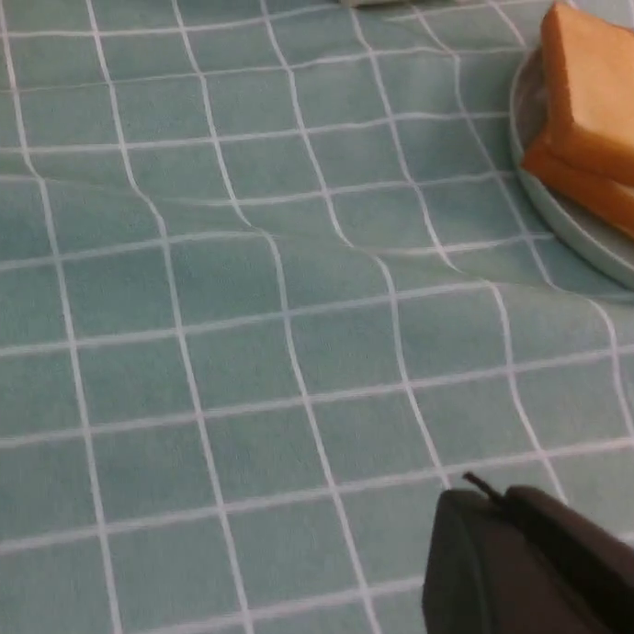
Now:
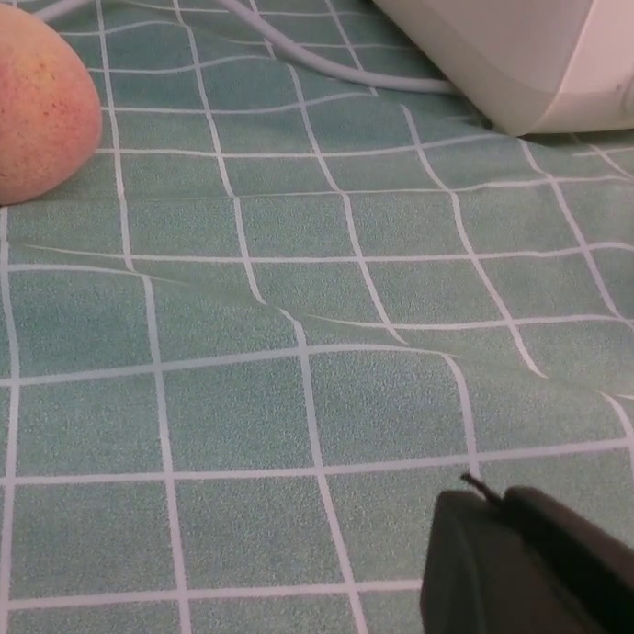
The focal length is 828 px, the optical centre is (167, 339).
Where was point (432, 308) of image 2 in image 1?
[268, 183]
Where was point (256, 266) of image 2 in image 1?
[131, 152]
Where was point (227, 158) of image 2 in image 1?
[103, 37]
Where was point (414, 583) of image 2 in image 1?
[238, 405]
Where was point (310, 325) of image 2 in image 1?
[170, 218]
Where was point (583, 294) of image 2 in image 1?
[385, 162]
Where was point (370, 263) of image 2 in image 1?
[222, 142]
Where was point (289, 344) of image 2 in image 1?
[154, 236]
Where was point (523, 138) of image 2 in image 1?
[354, 7]
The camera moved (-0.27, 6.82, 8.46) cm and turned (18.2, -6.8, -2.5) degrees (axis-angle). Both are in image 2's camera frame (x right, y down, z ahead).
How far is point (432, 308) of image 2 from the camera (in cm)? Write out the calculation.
Match in image 1: (268, 183)
Lens distortion: small
Without the rotation = (268, 183) rotated by (-18.2, 6.8, 2.5) degrees = (370, 455)
Parallax in y = 455 - 308 = 147 px
Pixels from centre = 455 - 339 = 116 px
Depth = (focal length * move down - pixels from centre * move ahead) / parallax = (828 * 6.82 - 116 * 8.46) / 147 = (5646.96 - 981.36) / 147 = 4665.6 / 147 = 31.7 cm
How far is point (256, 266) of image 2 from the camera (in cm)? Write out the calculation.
Match in image 1: (131, 152)
Lens distortion: small
Without the rotation = (131, 152) rotated by (-18.2, 6.8, 2.5) degrees = (232, 419)
Parallax in y = 419 - 266 = 153 px
Pixels from centre = 419 - 339 = 80 px
Depth = (focal length * move down - pixels from centre * move ahead) / parallax = (828 * 6.82 - 80 * 8.46) / 153 = (5646.96 - 676.8) / 153 = 4970.16 / 153 = 32.5 cm
